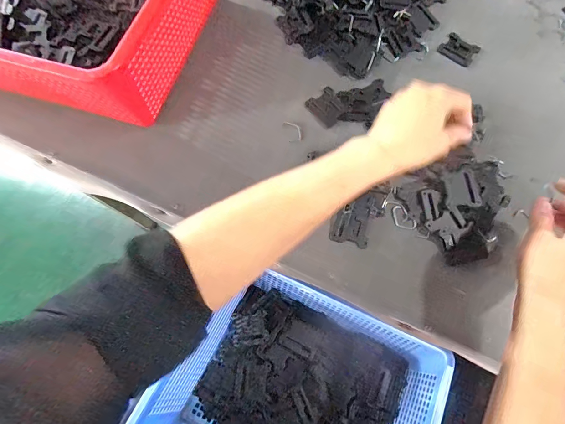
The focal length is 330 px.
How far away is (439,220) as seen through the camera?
367 mm

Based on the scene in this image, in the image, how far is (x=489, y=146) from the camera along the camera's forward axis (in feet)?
1.336

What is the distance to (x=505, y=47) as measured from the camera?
0.461 m

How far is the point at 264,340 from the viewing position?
453mm

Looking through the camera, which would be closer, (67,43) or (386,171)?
(386,171)

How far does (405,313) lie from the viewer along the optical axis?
359 millimetres

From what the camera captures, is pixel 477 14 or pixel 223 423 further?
pixel 477 14

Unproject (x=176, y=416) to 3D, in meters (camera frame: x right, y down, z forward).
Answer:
(-0.132, 0.259, 0.433)

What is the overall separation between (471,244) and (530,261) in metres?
0.086

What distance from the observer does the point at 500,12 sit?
47.7cm

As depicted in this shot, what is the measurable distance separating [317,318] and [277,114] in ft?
0.927

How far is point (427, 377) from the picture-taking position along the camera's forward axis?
390 millimetres

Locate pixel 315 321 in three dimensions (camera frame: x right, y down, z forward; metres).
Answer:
(0.047, 0.151, 0.452)

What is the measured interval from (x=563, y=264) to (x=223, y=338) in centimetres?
41.1

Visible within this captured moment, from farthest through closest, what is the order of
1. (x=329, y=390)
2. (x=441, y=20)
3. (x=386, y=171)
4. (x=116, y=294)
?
(x=441, y=20)
(x=329, y=390)
(x=386, y=171)
(x=116, y=294)

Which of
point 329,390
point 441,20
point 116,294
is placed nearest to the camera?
point 116,294

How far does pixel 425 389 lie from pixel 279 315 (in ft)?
0.678

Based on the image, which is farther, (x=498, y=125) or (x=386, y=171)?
(x=498, y=125)

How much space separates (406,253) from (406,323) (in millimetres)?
77

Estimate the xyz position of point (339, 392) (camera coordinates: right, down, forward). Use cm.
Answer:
(7.5, 23.5, 42.4)

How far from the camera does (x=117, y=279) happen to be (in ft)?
0.716

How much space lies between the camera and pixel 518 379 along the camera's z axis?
0.819 ft

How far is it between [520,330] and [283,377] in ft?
0.957
